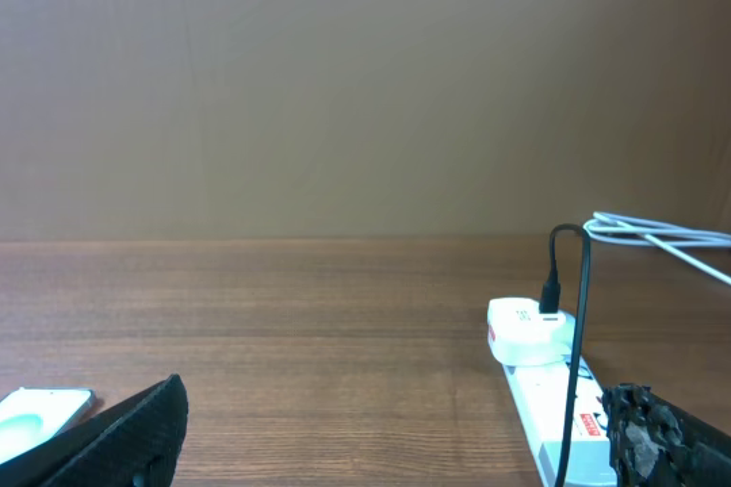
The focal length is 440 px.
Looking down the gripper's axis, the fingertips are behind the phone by 17.1 centimeters.
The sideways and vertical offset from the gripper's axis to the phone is 27.6 centimeters left and 18.1 centimeters down.
